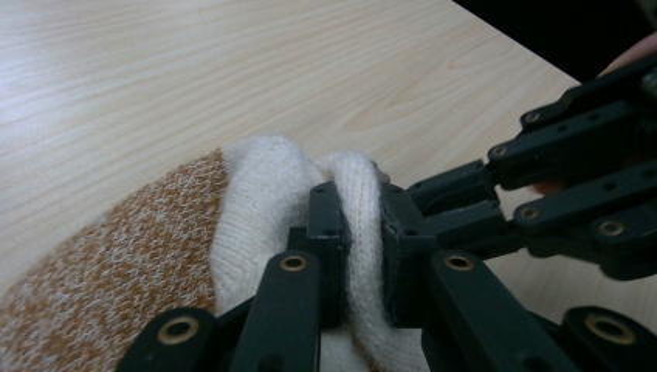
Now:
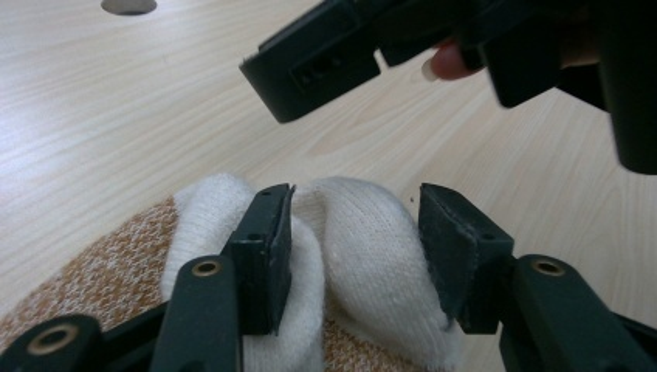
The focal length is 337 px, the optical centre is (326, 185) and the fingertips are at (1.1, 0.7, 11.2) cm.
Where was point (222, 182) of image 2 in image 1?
[278, 148]
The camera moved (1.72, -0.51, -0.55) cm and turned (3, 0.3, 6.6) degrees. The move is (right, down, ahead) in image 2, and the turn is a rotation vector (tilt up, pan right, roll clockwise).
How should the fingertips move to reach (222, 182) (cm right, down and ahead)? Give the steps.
Match in image 1: (278, 148)
Lens distortion: small
Corrected for the turn = (278, 148) rotated by (-3, -0.3, -6.6) degrees = (273, 172)
Shift in x = 273 - 222 = 51 px
Pixels from centre = 273 - 326 = -53 px
Depth = (focal length × move right - pixels from centre × move ahead) / shift = (337 × 1.72 - (-53) × (-0.55)) / 51 = (579.64 - 29.15) / 51 = 550.49 / 51 = 10.8 cm
Right of the camera = (x - centre x) × depth / focal length = (222 - 326) × 10.8 / 337 = -3.3 cm
Down from the camera = (y - centre y) × depth / focal length = (182 - 185) × 10.8 / 337 = -0.1 cm
From the fingertips = (right, down, depth) - fingertips = (-3.3, -0.1, 10.8) - (1.1, 0.7, 11.2) = (-4.4, -0.8, -0.4) cm
Between the fingers? maybe
